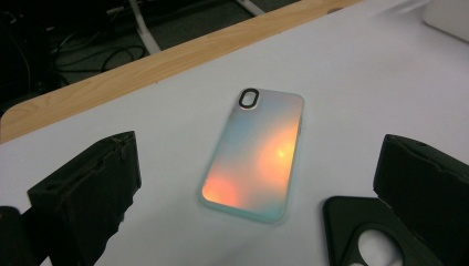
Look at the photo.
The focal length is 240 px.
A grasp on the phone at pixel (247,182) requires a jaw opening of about 0.08 m.
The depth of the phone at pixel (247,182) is 0.22 m.
